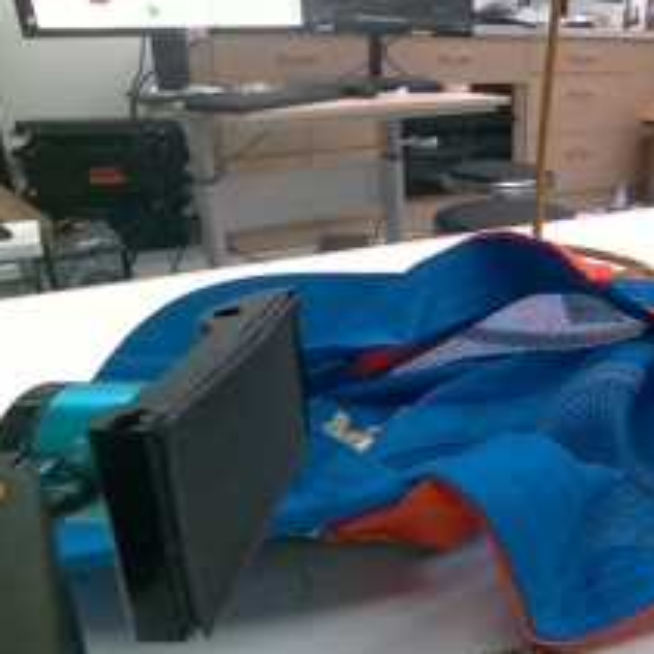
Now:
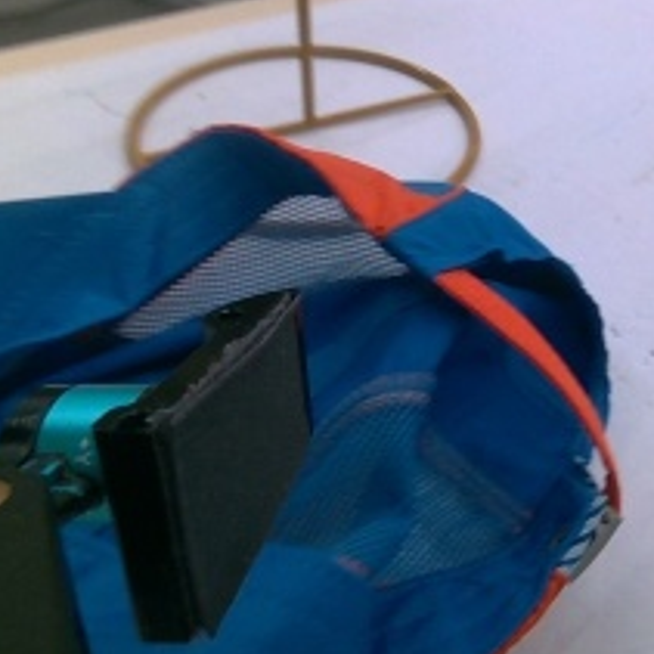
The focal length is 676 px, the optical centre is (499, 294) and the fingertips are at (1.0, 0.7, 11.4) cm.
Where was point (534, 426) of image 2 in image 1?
out of view
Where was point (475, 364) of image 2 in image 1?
out of view
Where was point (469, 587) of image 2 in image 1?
out of view
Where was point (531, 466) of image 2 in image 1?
out of view
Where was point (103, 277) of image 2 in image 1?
[389, 325]
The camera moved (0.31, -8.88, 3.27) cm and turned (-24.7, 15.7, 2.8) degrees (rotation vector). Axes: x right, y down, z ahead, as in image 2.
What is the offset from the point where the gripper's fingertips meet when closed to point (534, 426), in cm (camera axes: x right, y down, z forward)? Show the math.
Match in image 1: out of view, so can't triangulate
Estimated depth ≈ 20.3 cm
Right of the camera = (x - centre x) * depth / focal length = (534 - 499) * 20.3 / 676 = 1.1 cm
Down from the camera = (y - centre y) * depth / focal length = (426 - 294) * 20.3 / 676 = 4.0 cm
Offset = (right, down, depth) - fingertips = (1.1, 4.0, 20.3) - (1.0, 0.7, 11.4) = (0.1, 3.3, 8.9) cm
Between the fingers? no
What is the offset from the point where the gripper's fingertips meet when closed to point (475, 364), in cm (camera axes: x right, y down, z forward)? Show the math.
Match in image 1: out of view, so can't triangulate
Estimated depth ≈ 20.8 cm
Right of the camera = (x - centre x) * depth / focal length = (475 - 499) * 20.8 / 676 = -0.7 cm
Down from the camera = (y - centre y) * depth / focal length = (364 - 294) * 20.8 / 676 = 2.2 cm
Offset = (right, down, depth) - fingertips = (-0.7, 2.2, 20.8) - (1.0, 0.7, 11.4) = (-1.7, 1.5, 9.4) cm
Between the fingers? no
